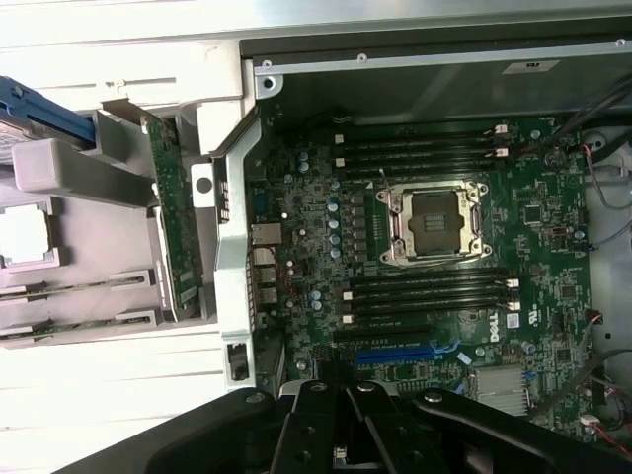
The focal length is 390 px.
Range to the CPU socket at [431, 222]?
Roughly 351 millimeters
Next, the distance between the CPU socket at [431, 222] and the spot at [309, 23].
Roughly 223 millimeters
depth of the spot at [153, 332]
Roughly 372 millimeters
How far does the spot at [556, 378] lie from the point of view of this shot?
Roughly 359 millimeters
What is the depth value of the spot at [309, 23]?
Roughly 370 millimeters
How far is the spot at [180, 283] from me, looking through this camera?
Roughly 303 millimeters
